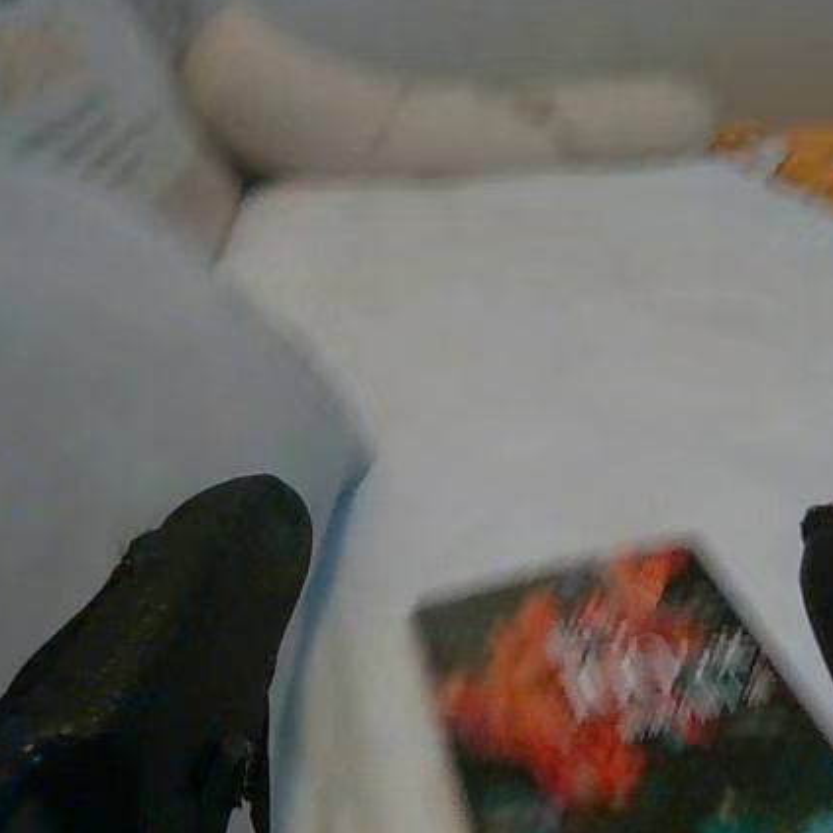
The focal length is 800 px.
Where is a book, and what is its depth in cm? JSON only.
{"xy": [641, 759], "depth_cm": 31.1}
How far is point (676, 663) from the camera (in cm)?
35.2
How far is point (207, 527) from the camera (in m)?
0.084
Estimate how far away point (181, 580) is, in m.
0.074
